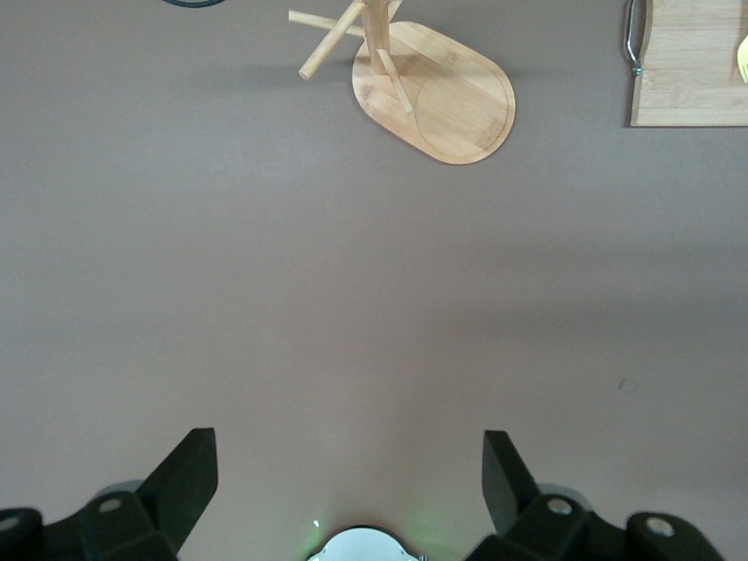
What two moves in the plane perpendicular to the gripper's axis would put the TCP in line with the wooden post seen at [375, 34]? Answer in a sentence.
The in-plane displacement from the gripper axis to the wooden post seen at [375, 34] amounts to 0.8 centimetres to the right and 27.8 centimetres up.
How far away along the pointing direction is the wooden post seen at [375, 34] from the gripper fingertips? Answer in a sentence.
The remaining forward travel before the fingers are even with the wooden post seen at [375, 34] is 29.2 centimetres.
